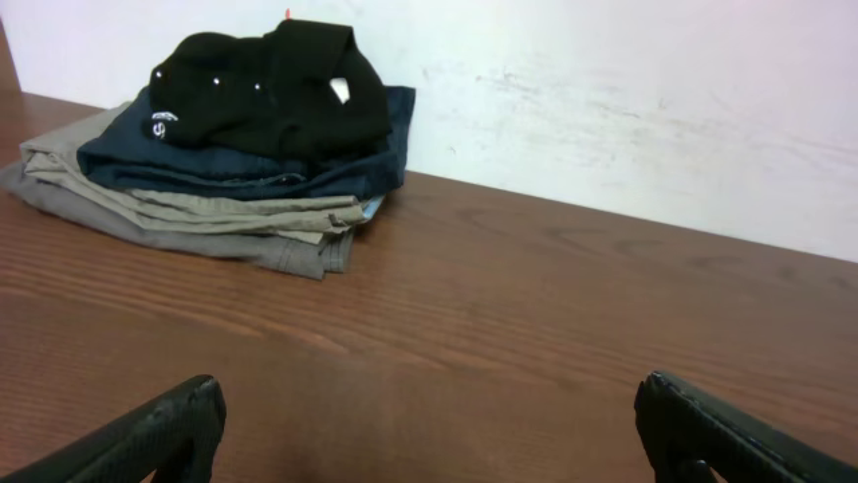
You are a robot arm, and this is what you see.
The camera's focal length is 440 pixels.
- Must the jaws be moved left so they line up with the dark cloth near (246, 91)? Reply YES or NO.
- YES
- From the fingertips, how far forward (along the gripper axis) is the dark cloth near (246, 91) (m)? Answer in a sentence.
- Along the tool axis, the dark cloth near (246, 91) sits beyond the tool tip by 0.349m.
